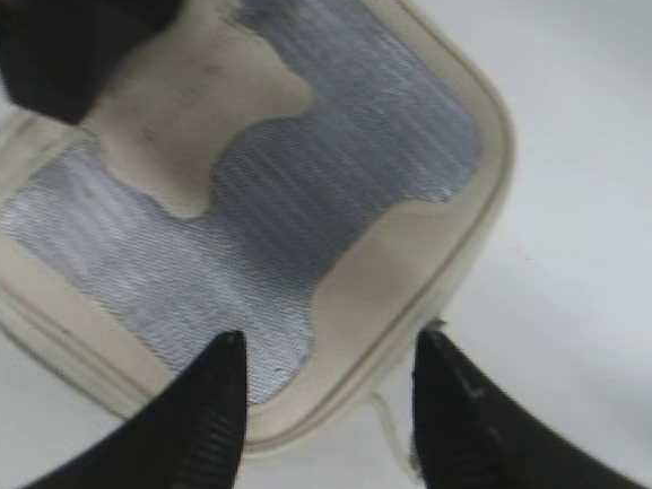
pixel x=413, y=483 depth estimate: 31.3 cm
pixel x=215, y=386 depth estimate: 9.4 cm
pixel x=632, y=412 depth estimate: 33.1 cm
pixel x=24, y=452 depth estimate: 30.1 cm
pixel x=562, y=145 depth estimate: 36.8 cm
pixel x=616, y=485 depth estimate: 6.8 cm
